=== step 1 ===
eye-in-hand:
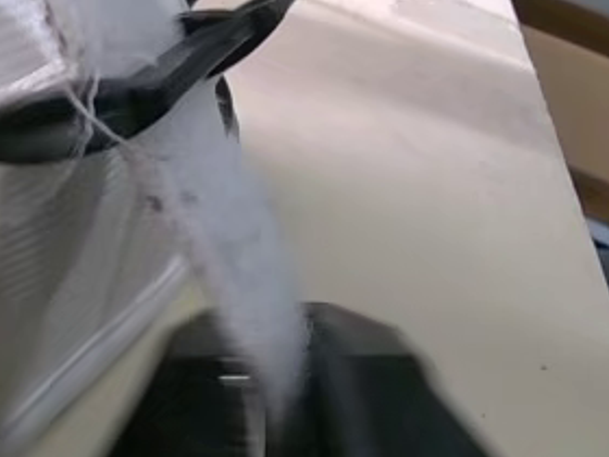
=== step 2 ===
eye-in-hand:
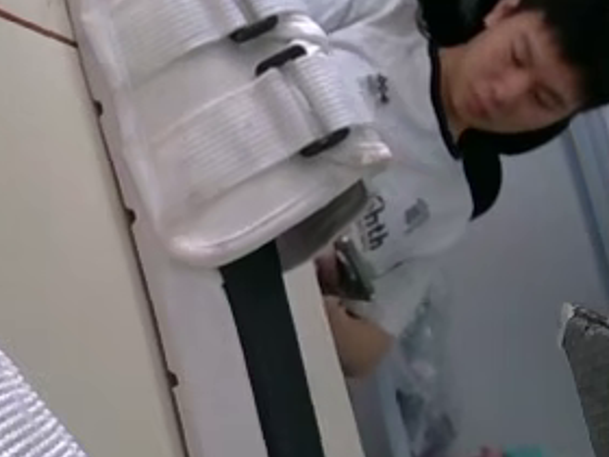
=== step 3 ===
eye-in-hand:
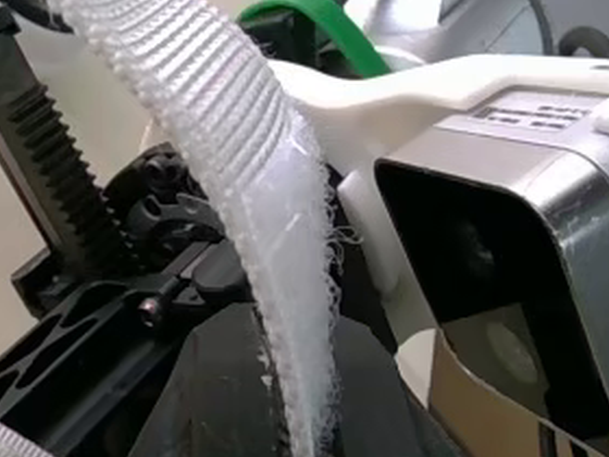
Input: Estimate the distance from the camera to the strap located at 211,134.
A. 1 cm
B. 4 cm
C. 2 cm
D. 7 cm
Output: D. 7 cm
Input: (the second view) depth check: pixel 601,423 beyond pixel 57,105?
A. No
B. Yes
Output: A. No
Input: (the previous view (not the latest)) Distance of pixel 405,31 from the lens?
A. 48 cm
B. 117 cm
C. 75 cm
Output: B. 117 cm
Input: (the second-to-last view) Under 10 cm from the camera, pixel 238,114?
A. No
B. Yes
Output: A. No
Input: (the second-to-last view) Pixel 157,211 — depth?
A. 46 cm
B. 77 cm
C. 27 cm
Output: C. 27 cm
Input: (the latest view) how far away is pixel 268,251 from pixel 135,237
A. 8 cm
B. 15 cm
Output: A. 8 cm
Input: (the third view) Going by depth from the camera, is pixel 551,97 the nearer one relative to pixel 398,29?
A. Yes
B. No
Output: A. Yes
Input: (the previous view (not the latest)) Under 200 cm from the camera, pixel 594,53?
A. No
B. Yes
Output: B. Yes
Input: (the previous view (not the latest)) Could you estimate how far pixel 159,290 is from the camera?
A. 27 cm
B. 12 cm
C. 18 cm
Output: A. 27 cm
